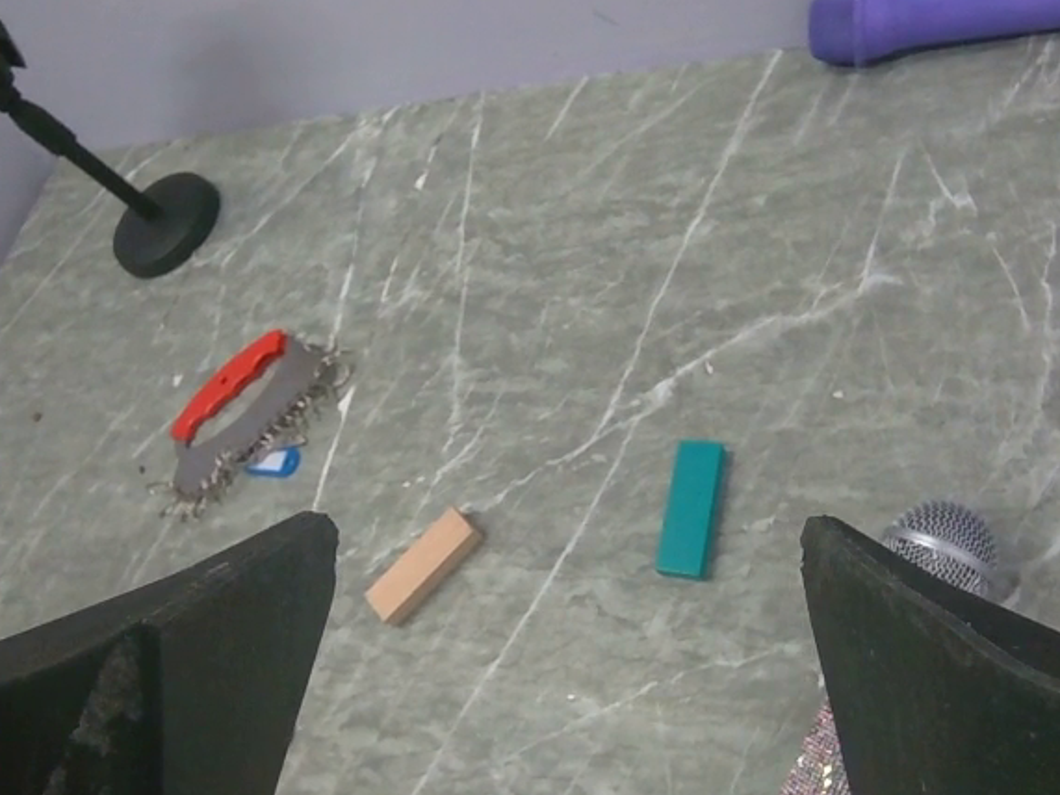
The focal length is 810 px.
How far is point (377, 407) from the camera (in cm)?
56.1
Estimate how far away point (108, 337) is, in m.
0.70
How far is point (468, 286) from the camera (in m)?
0.58
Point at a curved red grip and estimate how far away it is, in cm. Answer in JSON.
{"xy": [238, 372], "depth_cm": 61.4}
